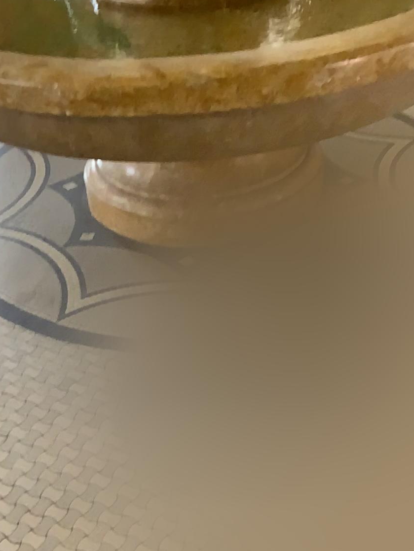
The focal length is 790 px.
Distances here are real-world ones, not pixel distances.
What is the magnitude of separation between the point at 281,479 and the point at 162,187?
3.83ft

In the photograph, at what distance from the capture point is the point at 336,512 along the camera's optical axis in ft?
5.66

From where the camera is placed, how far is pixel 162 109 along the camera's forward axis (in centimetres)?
180

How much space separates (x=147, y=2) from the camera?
233 cm

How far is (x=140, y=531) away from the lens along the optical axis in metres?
1.71

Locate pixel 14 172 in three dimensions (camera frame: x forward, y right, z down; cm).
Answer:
(317, -78, -42)

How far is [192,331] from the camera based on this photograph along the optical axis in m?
2.28

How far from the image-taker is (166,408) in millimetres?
2029

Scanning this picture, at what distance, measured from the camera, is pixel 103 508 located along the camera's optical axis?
1770mm

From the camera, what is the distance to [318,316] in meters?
2.29

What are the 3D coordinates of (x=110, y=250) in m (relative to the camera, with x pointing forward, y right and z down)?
(2.67, -0.33, -0.09)

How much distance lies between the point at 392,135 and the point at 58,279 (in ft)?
4.95

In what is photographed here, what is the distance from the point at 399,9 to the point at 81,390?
154 cm

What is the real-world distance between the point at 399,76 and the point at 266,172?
30.4 inches

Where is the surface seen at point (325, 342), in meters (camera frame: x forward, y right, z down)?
(2.20, 0.33, 0.19)

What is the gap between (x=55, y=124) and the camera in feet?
6.32

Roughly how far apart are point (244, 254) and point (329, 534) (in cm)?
113
